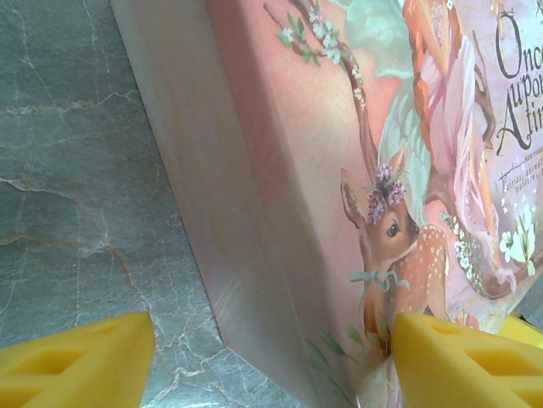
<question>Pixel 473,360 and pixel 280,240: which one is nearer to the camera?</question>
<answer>pixel 473,360</answer>
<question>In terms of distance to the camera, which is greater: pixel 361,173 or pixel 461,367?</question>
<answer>pixel 361,173</answer>
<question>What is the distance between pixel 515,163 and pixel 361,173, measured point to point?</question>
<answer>10.4 centimetres</answer>
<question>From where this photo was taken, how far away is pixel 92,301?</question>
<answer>12.6 centimetres</answer>
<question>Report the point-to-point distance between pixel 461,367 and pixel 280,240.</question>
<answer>4.7 centimetres</answer>
